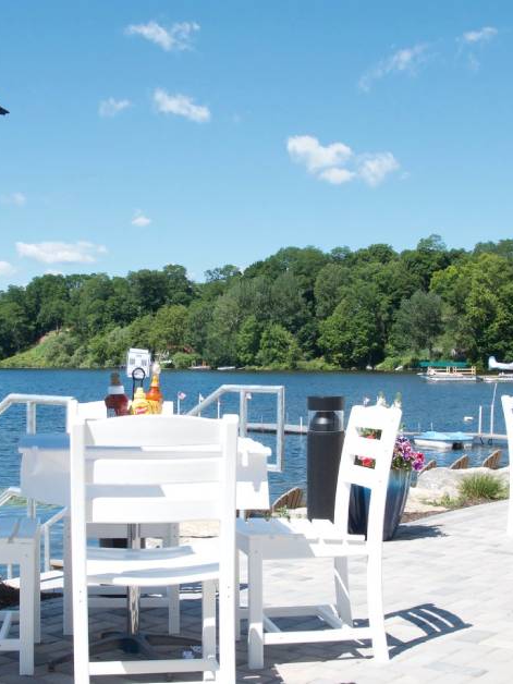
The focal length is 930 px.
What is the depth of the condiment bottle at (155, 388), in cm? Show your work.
Endpoints: (153, 362), (157, 414)
Physical size ≈ 22.9 cm
Size in the image = √((157 − 153)² + (414 − 362)²) = 52 px
Depth = focal length × physical size ÷ size in the image = 930 × 22.9 ÷ 52 = 409.6 cm
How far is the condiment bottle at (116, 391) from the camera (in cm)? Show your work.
Endpoints: (116, 371), (116, 416)
Physical size ≈ 19.3 cm
Size in the image = 416 − 371 = 45 px
Depth = focal length × physical size ÷ size in the image = 930 × 19.3 ÷ 45 = 398.9 cm
